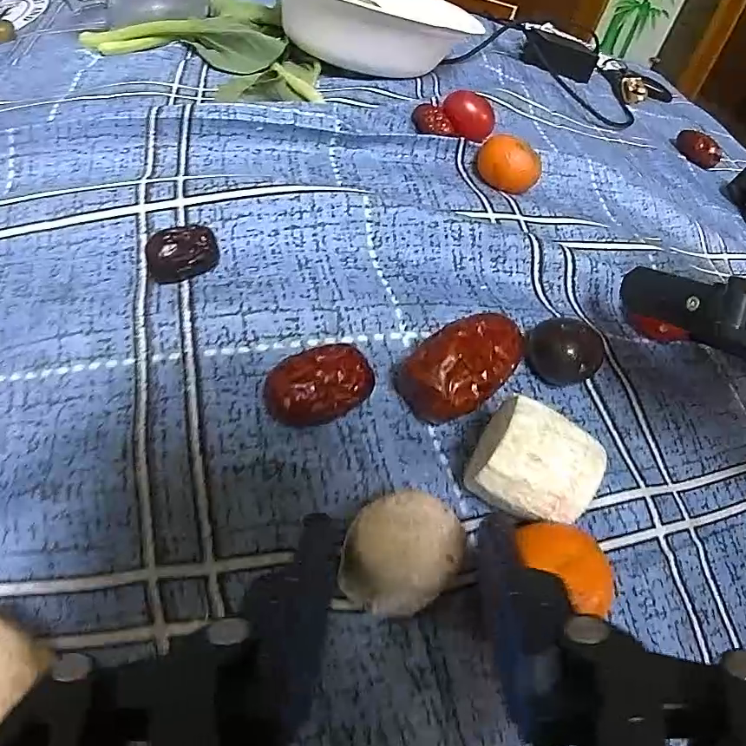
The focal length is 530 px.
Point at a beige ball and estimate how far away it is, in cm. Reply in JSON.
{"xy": [402, 550], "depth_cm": 11.7}
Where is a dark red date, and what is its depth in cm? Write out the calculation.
Location: (315, 386)
Edge pixels: (266, 405), (370, 365)
Apparent span = √((370 − 266)² + (405 − 365)²) = 111 px
Real span ≈ 3.2 cm
Depth = focal length × real span / apparent span = 530 × 3.2 / 111 = 15.3 cm
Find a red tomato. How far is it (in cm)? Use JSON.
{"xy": [469, 112], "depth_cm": 26.7}
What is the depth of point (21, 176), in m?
0.178
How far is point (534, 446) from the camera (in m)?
0.133
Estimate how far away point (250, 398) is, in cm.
15.3
